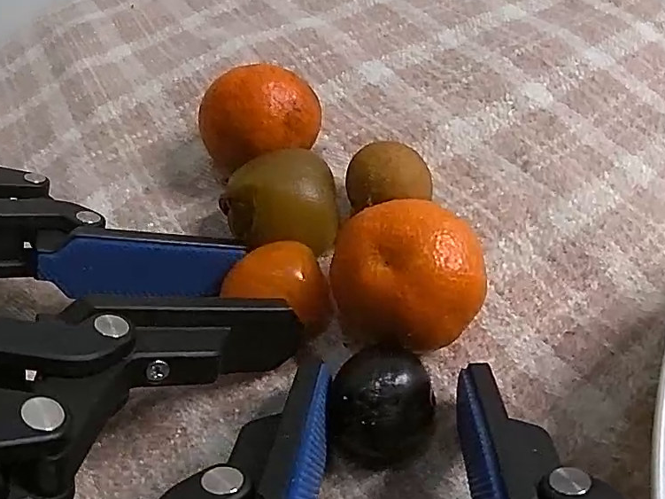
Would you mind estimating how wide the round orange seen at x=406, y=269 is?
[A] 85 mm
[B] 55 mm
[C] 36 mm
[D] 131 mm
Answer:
C
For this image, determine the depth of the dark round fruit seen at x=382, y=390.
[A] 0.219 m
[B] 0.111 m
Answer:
B
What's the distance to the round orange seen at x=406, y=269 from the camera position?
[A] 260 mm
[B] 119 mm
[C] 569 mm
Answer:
B
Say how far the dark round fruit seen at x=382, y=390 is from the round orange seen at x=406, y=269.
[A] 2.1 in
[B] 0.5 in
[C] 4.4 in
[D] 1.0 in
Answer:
D
